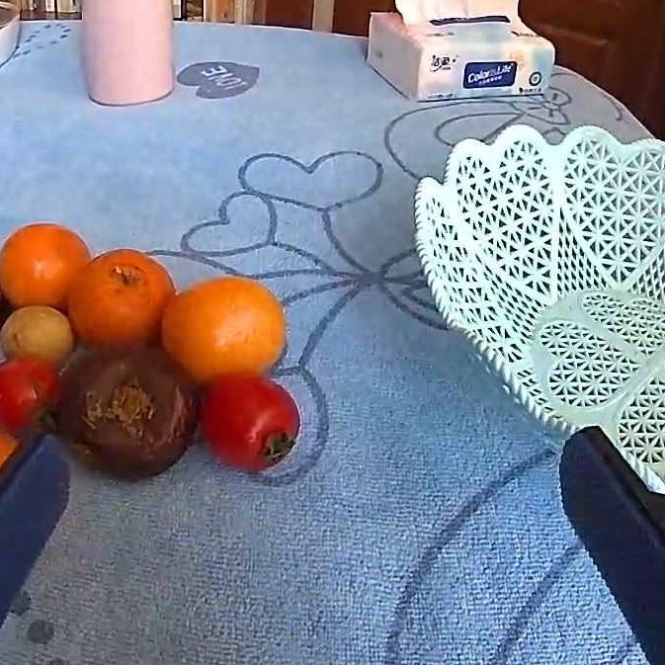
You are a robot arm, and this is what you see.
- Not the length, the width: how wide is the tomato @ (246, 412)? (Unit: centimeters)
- 3.0 centimeters.
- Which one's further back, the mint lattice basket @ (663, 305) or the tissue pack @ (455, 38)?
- The tissue pack.
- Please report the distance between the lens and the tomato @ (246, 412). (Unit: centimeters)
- 17.1 centimeters.
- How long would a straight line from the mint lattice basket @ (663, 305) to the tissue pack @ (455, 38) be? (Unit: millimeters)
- 255 millimeters.
